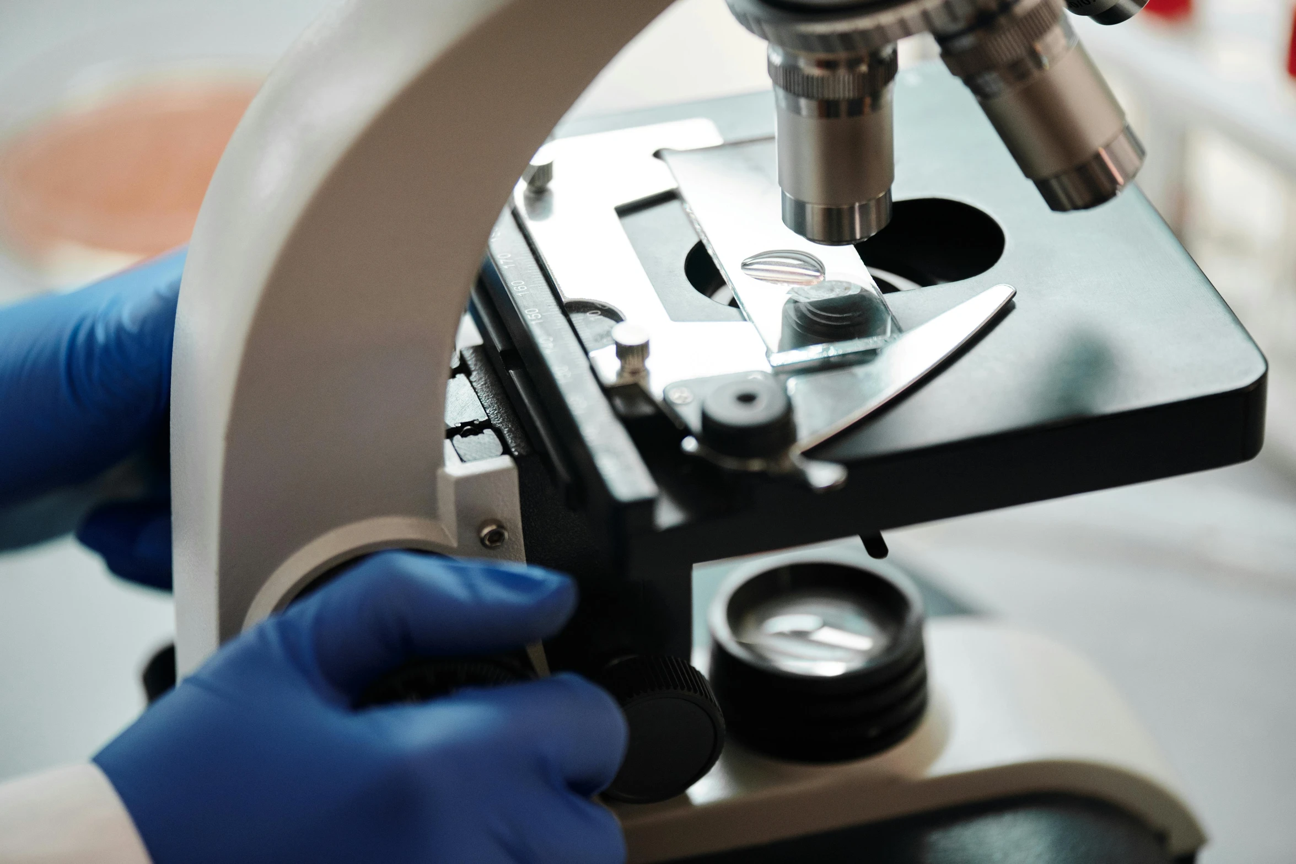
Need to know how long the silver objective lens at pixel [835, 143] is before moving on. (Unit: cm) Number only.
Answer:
3.3
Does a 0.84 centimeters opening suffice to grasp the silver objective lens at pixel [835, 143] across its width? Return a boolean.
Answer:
False
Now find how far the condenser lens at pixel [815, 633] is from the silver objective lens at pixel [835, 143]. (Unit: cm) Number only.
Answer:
12.9
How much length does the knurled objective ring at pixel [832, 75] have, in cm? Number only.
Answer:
2.1
